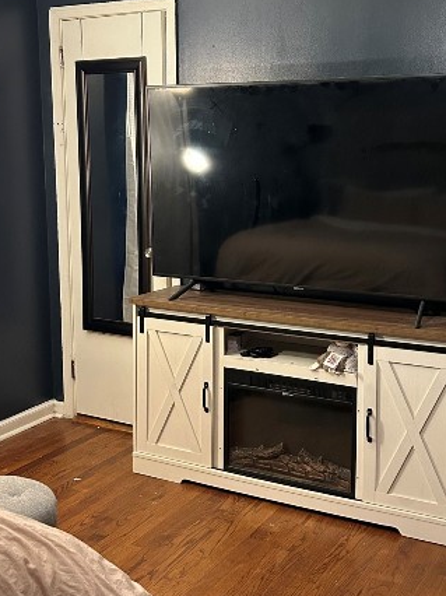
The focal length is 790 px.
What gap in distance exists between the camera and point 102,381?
4306 millimetres

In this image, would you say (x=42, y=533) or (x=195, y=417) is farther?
(x=195, y=417)

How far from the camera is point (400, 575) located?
2.82 metres

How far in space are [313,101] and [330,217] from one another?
478mm

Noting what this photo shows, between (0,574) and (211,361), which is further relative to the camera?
(211,361)

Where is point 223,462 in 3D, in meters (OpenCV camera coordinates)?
(0.00, 0.71, 3.47)

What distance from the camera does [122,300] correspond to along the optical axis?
417 centimetres

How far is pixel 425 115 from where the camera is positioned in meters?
2.92

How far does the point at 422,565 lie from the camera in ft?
9.44

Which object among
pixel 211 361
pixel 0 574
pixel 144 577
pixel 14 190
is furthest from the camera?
pixel 14 190

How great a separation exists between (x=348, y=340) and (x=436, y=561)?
87 centimetres

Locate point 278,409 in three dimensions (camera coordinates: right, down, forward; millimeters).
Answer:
(239, 470, 3370)

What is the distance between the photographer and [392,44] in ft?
10.6

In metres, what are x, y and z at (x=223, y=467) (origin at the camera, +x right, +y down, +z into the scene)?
(0.00, 0.74, 3.47)

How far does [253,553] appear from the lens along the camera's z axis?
2.99 meters

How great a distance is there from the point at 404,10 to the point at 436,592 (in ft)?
7.37

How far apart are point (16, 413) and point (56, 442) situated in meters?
0.32

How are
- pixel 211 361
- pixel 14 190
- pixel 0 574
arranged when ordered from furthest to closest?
1. pixel 14 190
2. pixel 211 361
3. pixel 0 574

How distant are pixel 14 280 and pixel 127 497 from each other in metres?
1.36

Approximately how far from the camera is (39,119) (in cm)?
424

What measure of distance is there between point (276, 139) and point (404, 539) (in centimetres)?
168

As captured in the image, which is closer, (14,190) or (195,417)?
(195,417)

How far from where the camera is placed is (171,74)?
150 inches
